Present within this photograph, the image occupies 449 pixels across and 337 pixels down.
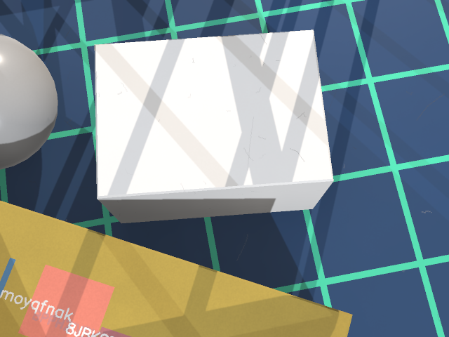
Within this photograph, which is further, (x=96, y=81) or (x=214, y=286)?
(x=96, y=81)

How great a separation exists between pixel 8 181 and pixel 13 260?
90mm

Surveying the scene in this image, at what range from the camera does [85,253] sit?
8.67 inches

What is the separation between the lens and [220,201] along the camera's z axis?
26.0cm

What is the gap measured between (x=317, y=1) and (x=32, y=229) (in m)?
0.206

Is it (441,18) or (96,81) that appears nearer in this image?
(96,81)

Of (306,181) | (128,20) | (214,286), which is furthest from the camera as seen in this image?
(128,20)

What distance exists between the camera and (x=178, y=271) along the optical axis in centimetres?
21.8

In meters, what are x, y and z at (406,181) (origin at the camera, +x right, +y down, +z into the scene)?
(0.096, 0.007, 0.299)

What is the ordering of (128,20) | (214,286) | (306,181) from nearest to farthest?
1. (214,286)
2. (306,181)
3. (128,20)

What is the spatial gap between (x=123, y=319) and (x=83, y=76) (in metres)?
0.154

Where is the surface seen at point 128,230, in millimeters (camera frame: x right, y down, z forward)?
(-49, 32, 292)

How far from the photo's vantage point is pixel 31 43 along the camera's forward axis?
0.321 metres

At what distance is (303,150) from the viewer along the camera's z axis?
0.241 metres

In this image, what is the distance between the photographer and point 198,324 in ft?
0.699

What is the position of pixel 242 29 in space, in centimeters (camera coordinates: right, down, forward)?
(1.0, -8.0, 32.3)

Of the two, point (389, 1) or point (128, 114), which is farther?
point (389, 1)

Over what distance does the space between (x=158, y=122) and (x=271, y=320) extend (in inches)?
3.74

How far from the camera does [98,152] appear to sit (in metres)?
0.240

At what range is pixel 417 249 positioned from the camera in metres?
0.289

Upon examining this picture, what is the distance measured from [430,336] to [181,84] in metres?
0.172

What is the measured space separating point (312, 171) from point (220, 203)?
4.9 centimetres

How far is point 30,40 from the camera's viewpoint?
1.054ft
